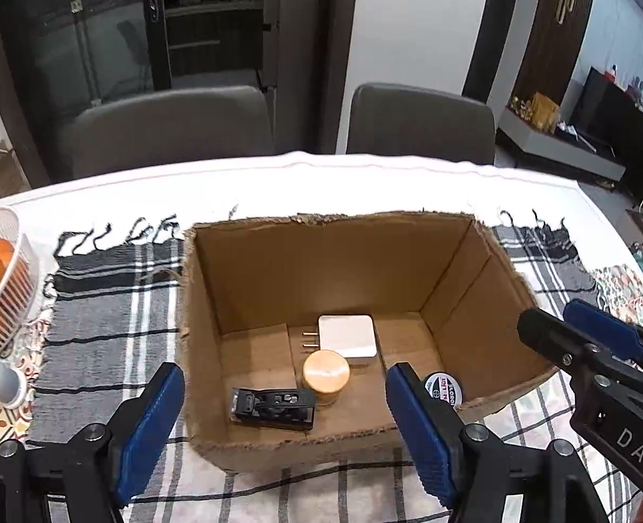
Q: What distance separates the spot at pixel (x=197, y=347) from the camera, in centimetres?
A: It's about 17.7 cm away.
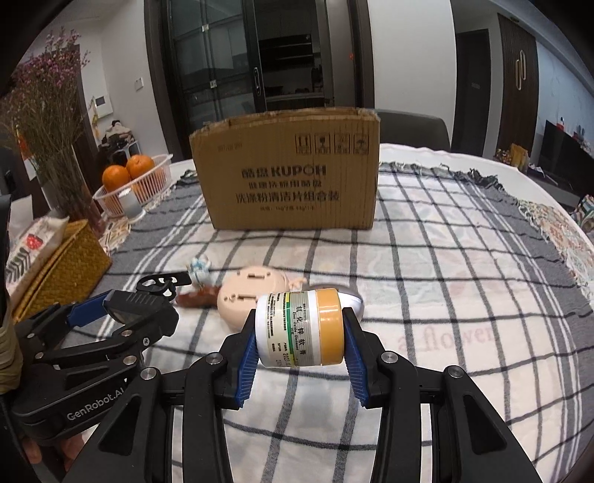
Q: What distance separates the spot at pixel (x=158, y=247) from the camera, in centimetres?
A: It's about 32.8 cm away.
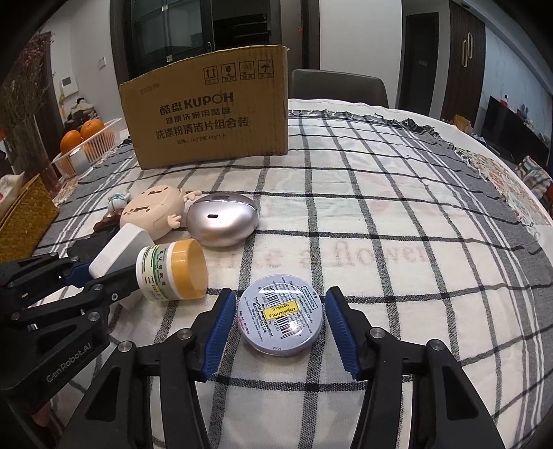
Q: What distance separates the spot at pixel (x=344, y=351) from the camera, in centimetres?
A: It's about 7.8 cm away.
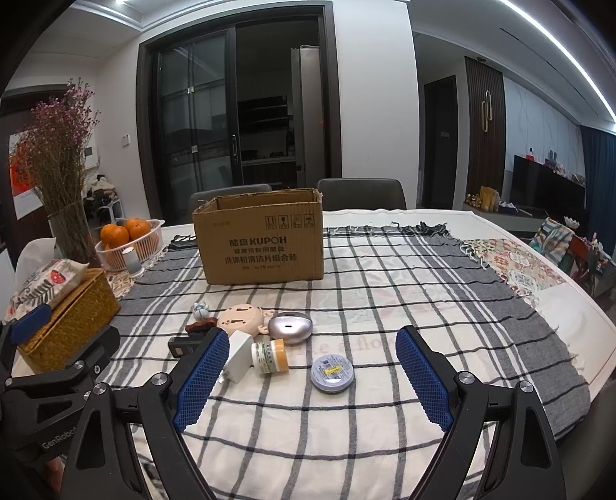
Q: What distance separates the spot at pixel (x=372, y=292) from the camera, in centimetres?
A: It's about 41.0 cm away.
